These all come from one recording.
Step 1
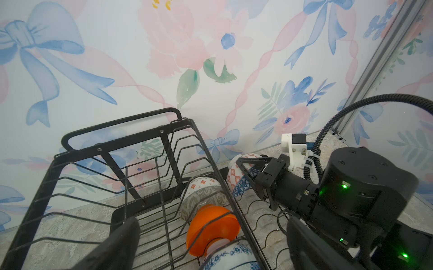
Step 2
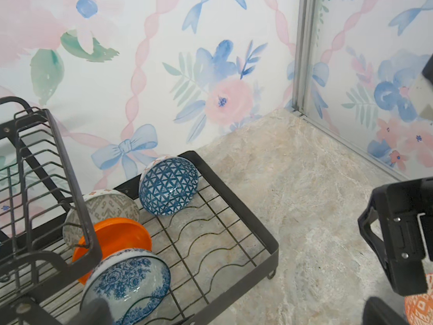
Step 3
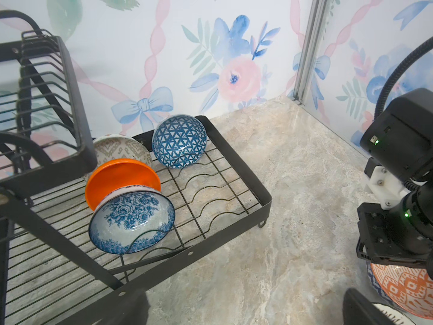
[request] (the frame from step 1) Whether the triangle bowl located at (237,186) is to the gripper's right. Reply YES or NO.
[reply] YES
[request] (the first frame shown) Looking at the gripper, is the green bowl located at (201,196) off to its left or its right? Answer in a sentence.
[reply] Relative to the end effector, the green bowl located at (201,196) falls on the left.
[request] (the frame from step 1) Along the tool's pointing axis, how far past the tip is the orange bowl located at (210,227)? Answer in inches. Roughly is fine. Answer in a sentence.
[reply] The orange bowl located at (210,227) lies ahead of the gripper tips, along the gripper axis, by 5 inches.
